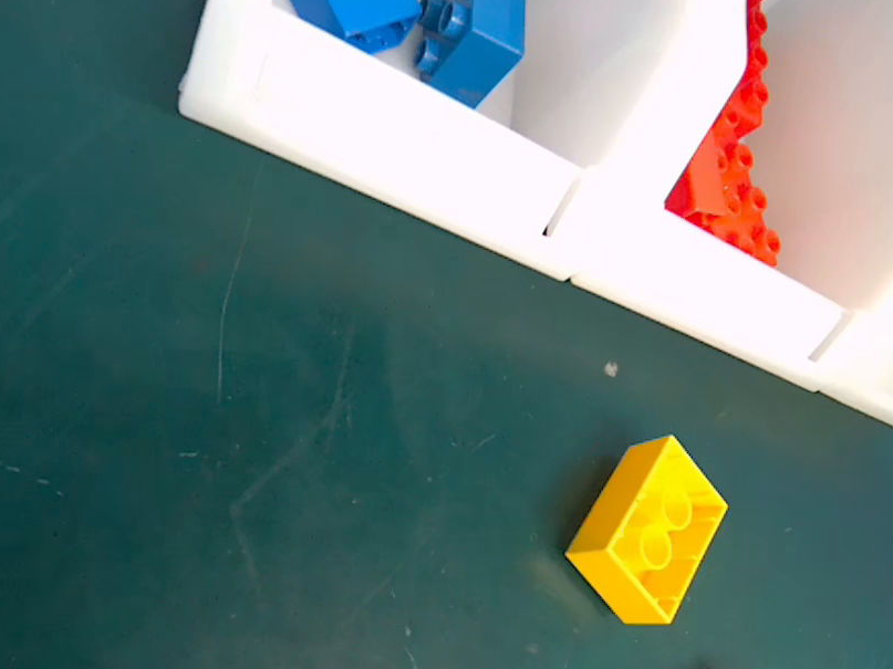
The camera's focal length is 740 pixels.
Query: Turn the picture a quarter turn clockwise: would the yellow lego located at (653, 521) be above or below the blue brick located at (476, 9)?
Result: below
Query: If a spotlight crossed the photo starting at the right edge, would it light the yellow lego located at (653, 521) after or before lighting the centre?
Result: before
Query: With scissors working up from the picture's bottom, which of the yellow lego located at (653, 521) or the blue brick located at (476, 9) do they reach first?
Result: the yellow lego
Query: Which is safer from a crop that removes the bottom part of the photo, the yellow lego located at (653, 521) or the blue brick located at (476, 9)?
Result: the blue brick
